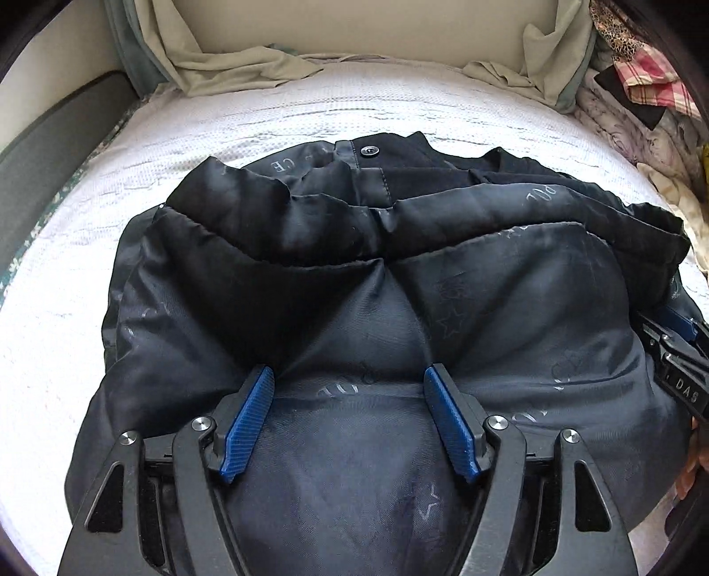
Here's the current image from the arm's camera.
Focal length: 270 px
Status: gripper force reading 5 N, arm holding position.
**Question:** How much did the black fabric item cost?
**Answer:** I can't tell its price from the photo.

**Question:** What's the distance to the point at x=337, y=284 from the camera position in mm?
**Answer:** 118

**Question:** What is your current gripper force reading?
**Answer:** 5 N.

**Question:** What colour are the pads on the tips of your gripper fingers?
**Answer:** Blue.

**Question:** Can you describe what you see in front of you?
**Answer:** A shiny black garment or bag-like fabric item lies on a white bedspread, with gripper fingers in front of it, curtains behind and a pile of fabrics at the upper right.

